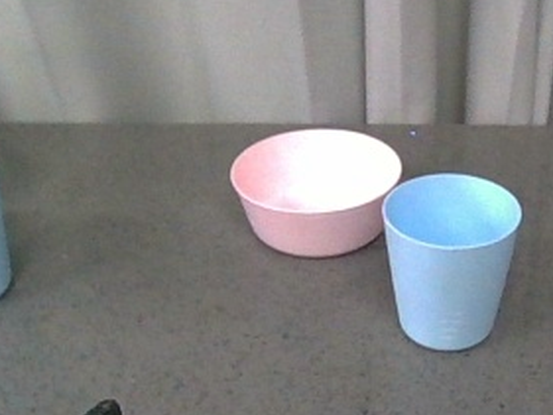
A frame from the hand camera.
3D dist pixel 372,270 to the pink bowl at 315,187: 110 millimeters
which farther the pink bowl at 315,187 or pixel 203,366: the pink bowl at 315,187
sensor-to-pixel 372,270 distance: 527 millimeters
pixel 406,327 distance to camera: 461 millimeters
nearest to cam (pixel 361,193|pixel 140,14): pixel 361,193
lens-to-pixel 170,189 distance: 642 millimeters
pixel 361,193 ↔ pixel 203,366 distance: 201 millimeters
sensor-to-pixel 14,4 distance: 720 millimeters
